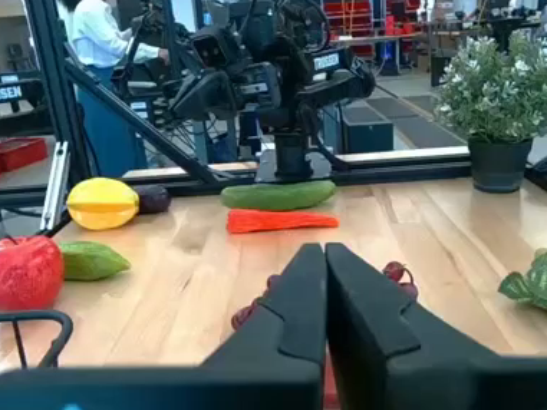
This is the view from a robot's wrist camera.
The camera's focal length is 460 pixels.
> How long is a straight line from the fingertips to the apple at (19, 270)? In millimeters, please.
426
